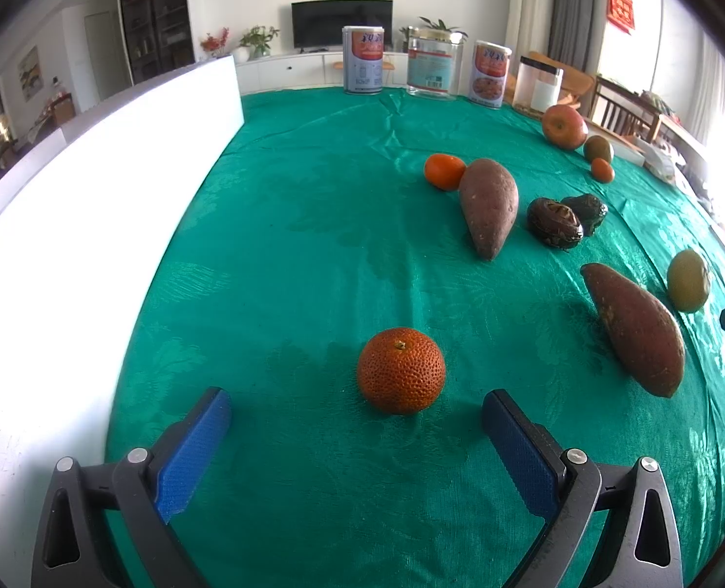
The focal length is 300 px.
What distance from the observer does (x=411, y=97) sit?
407mm

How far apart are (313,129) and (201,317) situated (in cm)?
25.3

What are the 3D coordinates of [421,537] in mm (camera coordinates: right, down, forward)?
(22, 85, 79)

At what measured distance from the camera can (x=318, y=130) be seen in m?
0.294

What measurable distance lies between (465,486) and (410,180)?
20.5 centimetres

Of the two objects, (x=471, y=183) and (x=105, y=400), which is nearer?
(x=105, y=400)

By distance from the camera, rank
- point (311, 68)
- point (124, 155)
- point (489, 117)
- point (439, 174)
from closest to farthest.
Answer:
1. point (124, 155)
2. point (439, 174)
3. point (489, 117)
4. point (311, 68)

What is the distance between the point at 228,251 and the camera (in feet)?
0.553

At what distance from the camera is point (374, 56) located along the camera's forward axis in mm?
361

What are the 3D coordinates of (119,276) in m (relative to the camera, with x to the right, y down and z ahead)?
(-0.126, -0.010, 0.120)

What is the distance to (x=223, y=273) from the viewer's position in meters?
0.157

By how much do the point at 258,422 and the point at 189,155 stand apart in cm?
21.0

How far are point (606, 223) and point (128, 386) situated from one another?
0.374 m

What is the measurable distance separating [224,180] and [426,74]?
0.371 metres

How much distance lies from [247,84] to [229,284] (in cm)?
291.9

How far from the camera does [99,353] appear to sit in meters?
0.100

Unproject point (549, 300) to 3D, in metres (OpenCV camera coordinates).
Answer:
(0.106, 0.003, 0.148)

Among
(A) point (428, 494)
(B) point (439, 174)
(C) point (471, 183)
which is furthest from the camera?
(B) point (439, 174)

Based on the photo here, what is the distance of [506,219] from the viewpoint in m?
0.157

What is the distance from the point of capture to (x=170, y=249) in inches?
6.78

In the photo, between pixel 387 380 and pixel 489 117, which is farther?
pixel 489 117

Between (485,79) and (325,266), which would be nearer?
(325,266)

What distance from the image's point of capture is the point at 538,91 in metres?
0.378
